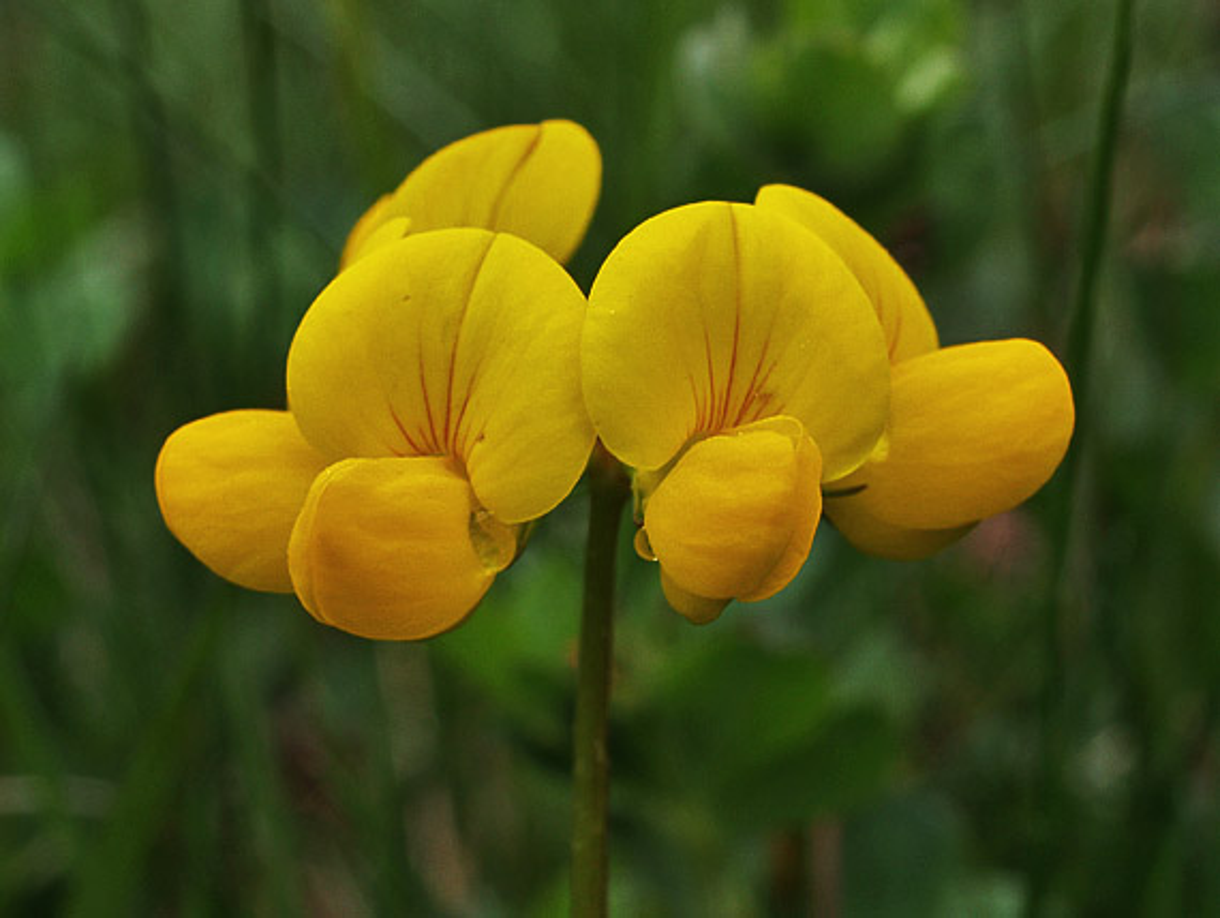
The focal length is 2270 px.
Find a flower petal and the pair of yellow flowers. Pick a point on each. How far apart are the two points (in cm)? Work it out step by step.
Flower petal: pixel (450, 364), depth ≈ 8.0 cm
Pair of yellow flowers: pixel (626, 366), depth ≈ 7.7 cm
Difference across the image ≈ 0.6 cm
Depth difference = 8.0 - 7.7 = 0.3 cm
Distance = sqrt(difference across the image^2 + depth difference^2) = sqrt(0.6^2 + 0.3^2) = 0.7 cm
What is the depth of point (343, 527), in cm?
7.5
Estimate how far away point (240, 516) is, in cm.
8.0
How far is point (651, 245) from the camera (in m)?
0.076
